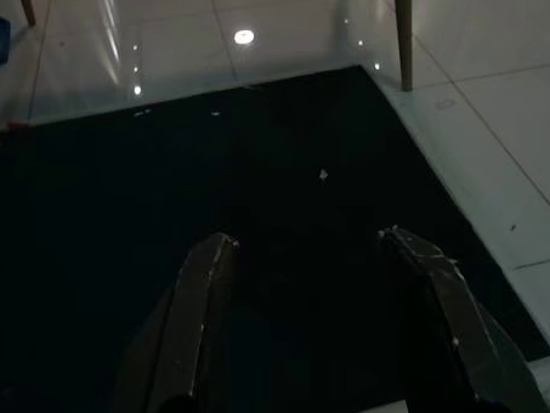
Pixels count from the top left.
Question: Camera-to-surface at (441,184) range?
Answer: The surface at (441,184) has a depth from the camera of 1.04 m.

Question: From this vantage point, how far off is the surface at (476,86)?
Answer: In this image, the depth of the surface at (476,86) is roughly 1.25 m.

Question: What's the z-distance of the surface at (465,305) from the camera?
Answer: The range from the camera to the surface at (465,305) is 0.08 m.

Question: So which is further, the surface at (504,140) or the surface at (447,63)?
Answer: Comparing how far the surface at (504,140) and the surface at (447,63) are from the camera, the farther is the surface at (447,63).

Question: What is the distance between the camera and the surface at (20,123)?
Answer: The surface at (20,123) sits 1.23 m from the camera.

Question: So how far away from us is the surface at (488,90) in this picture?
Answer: The estimated depth of the surface at (488,90) from the camera is 1.23 m.

